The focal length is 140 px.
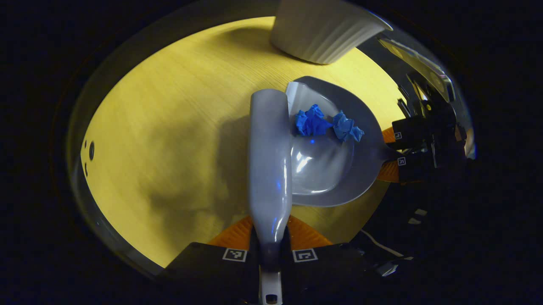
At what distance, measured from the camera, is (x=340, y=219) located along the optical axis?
20.6 cm

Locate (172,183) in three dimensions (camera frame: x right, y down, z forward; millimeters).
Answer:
(-149, 50, 164)

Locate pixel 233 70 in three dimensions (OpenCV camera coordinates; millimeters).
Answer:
(-67, -170, 191)

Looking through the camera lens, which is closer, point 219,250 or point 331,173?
point 219,250

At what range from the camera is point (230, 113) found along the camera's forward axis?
18.5cm

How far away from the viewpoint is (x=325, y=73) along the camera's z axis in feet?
0.728

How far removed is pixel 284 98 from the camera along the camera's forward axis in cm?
12.4

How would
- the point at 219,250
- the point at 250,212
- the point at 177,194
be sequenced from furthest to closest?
the point at 177,194 > the point at 250,212 > the point at 219,250

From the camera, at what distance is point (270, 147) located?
0.107m

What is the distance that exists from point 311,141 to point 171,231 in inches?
11.75

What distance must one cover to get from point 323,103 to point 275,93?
11.0 cm

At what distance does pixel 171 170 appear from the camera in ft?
0.540

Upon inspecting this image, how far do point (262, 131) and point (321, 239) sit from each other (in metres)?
0.111

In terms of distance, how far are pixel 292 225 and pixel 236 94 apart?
0.211 metres

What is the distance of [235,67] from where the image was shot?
19.2cm

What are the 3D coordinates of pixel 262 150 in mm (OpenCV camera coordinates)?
(-7, -4, 107)

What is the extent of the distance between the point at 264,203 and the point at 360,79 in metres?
0.382

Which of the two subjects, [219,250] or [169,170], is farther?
[169,170]

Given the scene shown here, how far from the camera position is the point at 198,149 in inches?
6.85

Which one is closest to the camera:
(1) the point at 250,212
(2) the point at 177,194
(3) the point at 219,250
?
(3) the point at 219,250

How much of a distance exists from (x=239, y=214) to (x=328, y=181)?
14.5 centimetres

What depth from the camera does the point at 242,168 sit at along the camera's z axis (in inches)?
7.15
